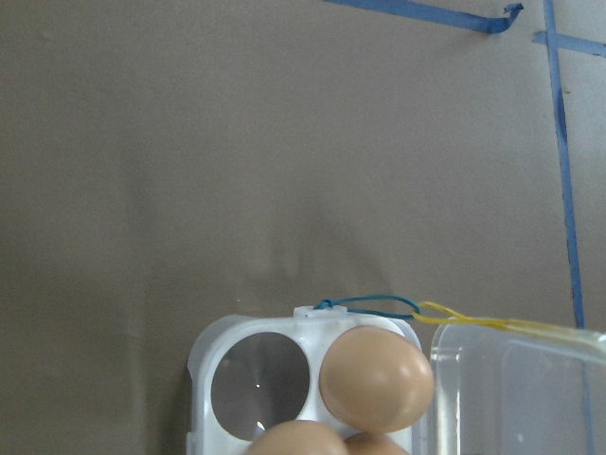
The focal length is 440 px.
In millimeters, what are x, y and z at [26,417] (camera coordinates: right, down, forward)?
(-107, 73, 170)

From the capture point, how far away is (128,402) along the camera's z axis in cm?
18.5

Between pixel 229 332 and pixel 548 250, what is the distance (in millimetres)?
236

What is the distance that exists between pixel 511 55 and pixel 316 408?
0.262 metres

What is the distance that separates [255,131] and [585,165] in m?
0.258

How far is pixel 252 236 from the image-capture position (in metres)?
0.213

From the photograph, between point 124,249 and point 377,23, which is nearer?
point 124,249

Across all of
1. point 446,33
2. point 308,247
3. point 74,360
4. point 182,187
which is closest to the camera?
point 74,360

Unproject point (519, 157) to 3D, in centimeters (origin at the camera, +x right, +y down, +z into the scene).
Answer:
(14.5, -4.9, 29.6)

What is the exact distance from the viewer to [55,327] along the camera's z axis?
0.176 m

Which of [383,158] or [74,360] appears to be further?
[383,158]

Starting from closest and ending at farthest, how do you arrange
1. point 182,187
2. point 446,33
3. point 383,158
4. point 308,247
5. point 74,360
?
point 74,360, point 182,187, point 308,247, point 383,158, point 446,33

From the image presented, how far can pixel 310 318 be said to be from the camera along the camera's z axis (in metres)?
0.189

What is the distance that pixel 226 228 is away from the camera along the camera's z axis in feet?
0.683

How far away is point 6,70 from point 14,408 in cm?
13.2

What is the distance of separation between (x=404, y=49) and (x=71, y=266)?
212 mm

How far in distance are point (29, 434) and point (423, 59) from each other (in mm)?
273

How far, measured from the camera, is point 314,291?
0.739 feet

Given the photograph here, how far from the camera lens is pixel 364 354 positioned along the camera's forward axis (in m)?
0.182

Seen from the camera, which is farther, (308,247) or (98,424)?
(308,247)

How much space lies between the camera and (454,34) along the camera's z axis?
0.277 m

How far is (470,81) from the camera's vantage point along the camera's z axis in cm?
28.1

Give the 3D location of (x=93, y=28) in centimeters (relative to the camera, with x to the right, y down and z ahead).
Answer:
(-9.0, -8.7, 18.9)
